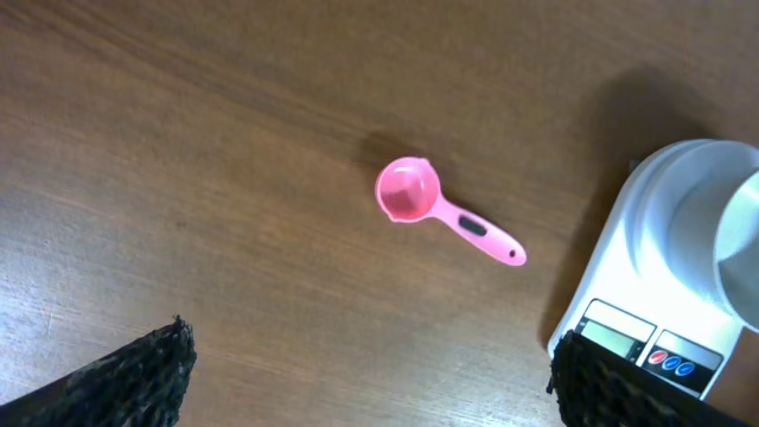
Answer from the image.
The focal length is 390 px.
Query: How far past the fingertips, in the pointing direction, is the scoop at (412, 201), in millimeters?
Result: 195 mm along the approach axis.
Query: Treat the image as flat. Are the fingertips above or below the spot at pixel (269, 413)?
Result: The fingertips appear above the spot at pixel (269, 413) in the image.
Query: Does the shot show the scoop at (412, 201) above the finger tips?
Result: Yes.
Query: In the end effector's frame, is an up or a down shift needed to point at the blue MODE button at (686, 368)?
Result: It's down in the gripper's frame.
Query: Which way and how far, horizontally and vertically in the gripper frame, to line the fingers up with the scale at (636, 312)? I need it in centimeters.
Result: Go 20.9 cm to the right and 13.6 cm down.
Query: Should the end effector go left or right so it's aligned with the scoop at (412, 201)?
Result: Going by the photo, right.
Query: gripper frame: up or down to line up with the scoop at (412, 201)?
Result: Move the gripper down.
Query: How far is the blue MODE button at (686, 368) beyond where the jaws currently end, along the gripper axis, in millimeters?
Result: 164 mm from the fingertips.
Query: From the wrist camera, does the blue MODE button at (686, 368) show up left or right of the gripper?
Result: Pretty sure it's right.
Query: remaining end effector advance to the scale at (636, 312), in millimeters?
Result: Something like 174 mm.
